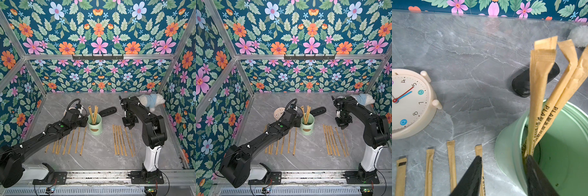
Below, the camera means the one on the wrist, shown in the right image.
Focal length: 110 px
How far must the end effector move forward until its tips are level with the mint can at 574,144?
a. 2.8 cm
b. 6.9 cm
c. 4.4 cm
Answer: c. 4.4 cm
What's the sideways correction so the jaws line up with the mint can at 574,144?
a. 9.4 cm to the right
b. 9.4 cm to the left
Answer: a. 9.4 cm to the right
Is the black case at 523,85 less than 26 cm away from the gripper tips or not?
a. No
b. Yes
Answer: b. Yes
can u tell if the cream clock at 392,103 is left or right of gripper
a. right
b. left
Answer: b. left
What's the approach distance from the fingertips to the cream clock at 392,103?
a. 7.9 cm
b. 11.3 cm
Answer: b. 11.3 cm
